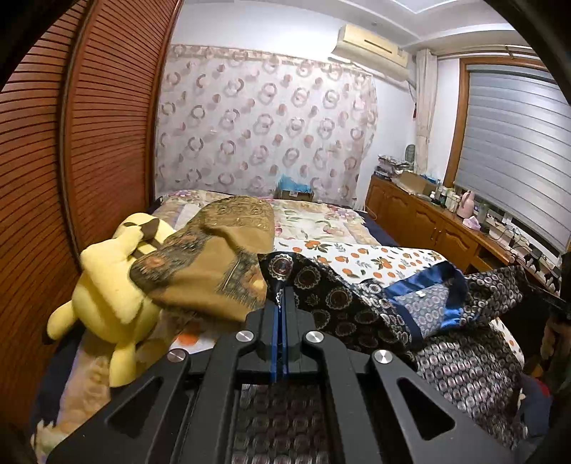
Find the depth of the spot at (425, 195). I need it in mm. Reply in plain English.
The depth of the spot at (425, 195) is 1577 millimetres.
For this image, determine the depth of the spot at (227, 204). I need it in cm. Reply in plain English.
The spot at (227, 204) has a depth from the camera of 43.4 centimetres.
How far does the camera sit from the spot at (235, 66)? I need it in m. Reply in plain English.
Measured from the camera, the spot at (235, 66) is 1.497 metres away.
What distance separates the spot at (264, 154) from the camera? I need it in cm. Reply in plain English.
The camera is separated from the spot at (264, 154) by 194.7 centimetres.
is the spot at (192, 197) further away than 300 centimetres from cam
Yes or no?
No.
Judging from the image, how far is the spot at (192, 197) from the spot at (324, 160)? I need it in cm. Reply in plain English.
Taking depth into account, the spot at (192, 197) and the spot at (324, 160) are 134.8 centimetres apart.
